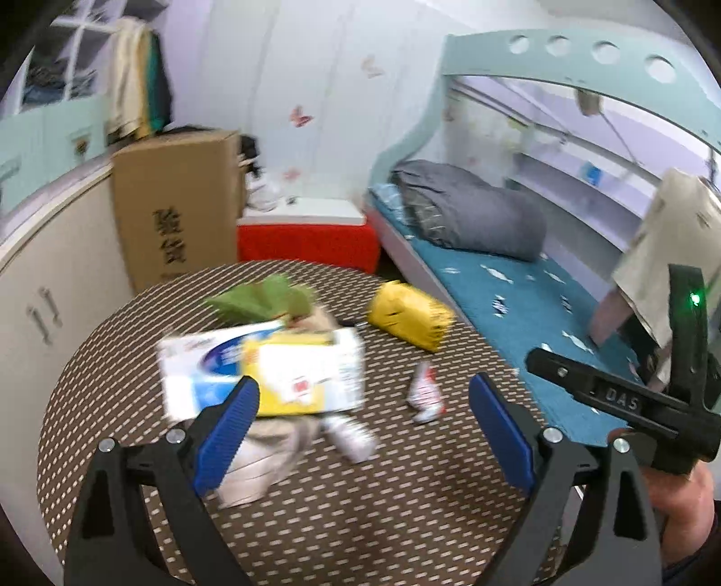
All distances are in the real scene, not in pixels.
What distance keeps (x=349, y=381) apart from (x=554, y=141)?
7.270 feet

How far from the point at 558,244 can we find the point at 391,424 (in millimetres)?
1968

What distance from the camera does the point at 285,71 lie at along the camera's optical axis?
1.041m

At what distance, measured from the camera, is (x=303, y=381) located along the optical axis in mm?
199

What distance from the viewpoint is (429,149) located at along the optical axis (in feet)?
5.172

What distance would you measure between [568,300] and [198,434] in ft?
5.303

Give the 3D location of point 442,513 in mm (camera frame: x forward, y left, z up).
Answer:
(172, -65, -174)

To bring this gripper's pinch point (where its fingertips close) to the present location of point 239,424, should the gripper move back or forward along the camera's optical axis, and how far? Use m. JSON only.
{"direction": "back", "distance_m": 0.042}

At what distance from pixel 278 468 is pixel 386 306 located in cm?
20.6

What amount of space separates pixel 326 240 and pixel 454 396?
48.98 inches

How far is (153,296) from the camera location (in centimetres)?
29.0

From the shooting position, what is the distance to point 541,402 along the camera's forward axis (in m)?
0.621

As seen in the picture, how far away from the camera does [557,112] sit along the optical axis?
1281 mm

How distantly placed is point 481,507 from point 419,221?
1.210 m

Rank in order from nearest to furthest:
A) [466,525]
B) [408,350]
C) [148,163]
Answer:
[466,525]
[408,350]
[148,163]

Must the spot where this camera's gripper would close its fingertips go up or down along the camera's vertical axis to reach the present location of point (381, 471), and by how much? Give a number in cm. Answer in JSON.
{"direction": "down", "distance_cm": 10.5}

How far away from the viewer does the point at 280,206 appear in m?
1.391

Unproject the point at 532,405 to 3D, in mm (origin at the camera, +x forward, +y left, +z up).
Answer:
(275, -206, -126)

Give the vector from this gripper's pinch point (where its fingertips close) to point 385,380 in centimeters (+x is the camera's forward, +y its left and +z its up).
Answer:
(14.7, -2.4, -4.6)

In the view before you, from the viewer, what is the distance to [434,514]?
17.1 centimetres

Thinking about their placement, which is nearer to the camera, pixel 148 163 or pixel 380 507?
pixel 380 507

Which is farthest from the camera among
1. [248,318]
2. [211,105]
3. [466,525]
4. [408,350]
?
[211,105]

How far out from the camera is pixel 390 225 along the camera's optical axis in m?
1.428

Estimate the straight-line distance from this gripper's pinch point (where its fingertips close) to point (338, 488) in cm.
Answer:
12.3

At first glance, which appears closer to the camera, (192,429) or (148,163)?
(192,429)

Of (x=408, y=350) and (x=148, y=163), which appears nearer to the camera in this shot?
(x=408, y=350)

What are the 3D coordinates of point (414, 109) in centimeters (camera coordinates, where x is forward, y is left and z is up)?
(137.2, -31.3, 116.9)
